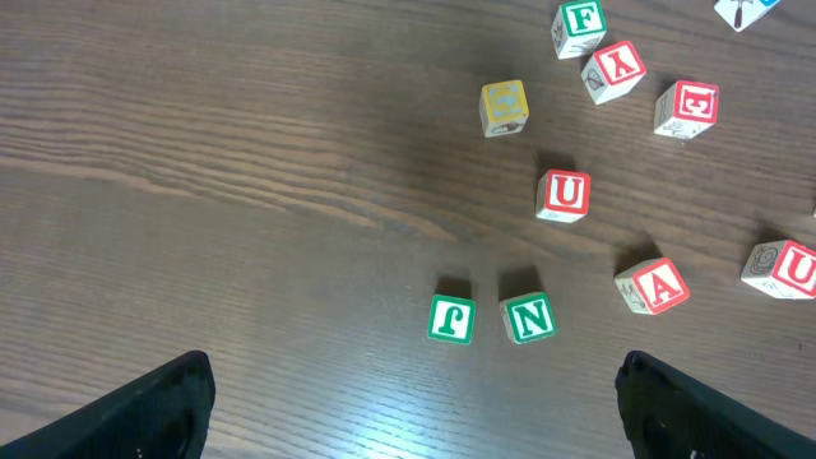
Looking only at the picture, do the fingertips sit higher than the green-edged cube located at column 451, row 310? no
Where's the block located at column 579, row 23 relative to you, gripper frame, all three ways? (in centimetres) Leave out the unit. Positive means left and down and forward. (-12.9, -7.6, 28.2)
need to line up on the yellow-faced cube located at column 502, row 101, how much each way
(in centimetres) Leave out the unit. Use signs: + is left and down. (-6.9, -2.3)
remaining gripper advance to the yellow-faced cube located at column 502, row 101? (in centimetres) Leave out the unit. 24.8
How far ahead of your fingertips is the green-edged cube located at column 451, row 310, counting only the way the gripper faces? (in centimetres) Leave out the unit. 16.2
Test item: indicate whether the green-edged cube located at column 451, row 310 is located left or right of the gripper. right
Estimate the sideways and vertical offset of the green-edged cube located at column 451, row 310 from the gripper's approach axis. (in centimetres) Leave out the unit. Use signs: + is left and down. (-2.9, 10.3)
